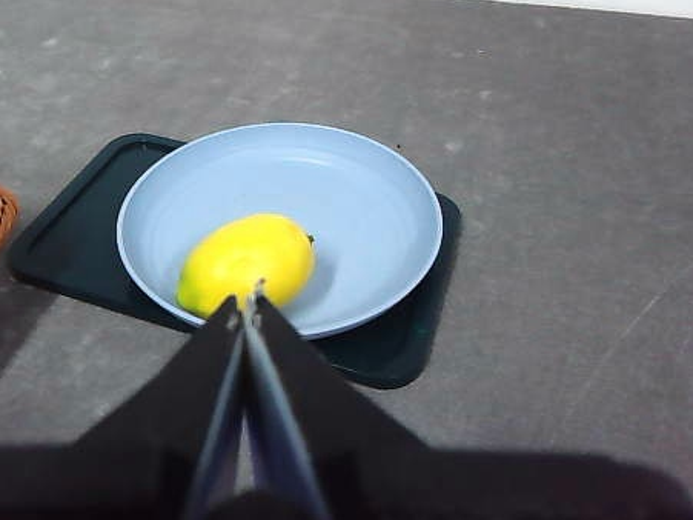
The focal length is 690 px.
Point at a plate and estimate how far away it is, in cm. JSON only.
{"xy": [358, 199], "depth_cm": 46.4}
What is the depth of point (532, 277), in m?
0.421
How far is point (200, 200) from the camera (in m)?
0.472
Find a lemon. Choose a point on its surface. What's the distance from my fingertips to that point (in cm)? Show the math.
Where the fingertips would meet: at (251, 345), depth ≈ 12.3 cm
Lemon: at (245, 262), depth ≈ 36.5 cm
Ahead = object depth - fingertip depth = 36.5 - 12.3 = 24.2 cm
Right of the fingertips ≈ -0.1 cm
Down from the fingertips ≈ 1.4 cm
Straight-line distance = √(ahead² + right² + down²) = √(24.2² + (-0.1)² + 1.4²) = 24.2 cm
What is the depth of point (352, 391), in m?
0.093
